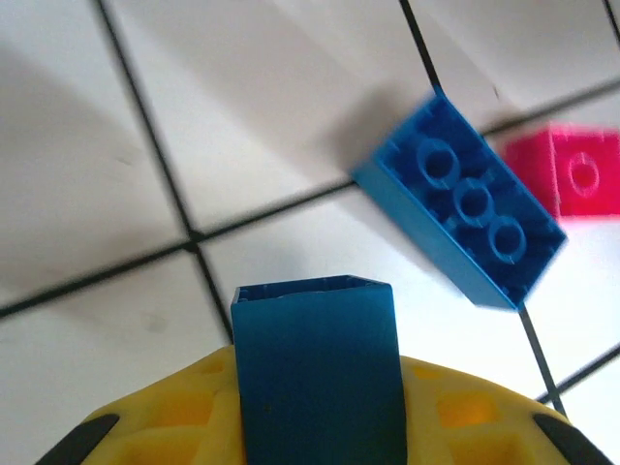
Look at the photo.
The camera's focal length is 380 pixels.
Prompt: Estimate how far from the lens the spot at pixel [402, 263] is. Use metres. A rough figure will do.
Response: 0.13

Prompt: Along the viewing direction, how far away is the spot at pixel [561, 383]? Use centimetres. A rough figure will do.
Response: 14

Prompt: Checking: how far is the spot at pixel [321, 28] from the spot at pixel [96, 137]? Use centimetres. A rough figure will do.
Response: 8

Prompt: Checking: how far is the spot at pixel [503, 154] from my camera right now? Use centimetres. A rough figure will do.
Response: 14

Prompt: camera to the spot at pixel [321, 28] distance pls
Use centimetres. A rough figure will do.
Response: 13

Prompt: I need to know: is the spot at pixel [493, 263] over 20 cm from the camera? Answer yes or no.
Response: no

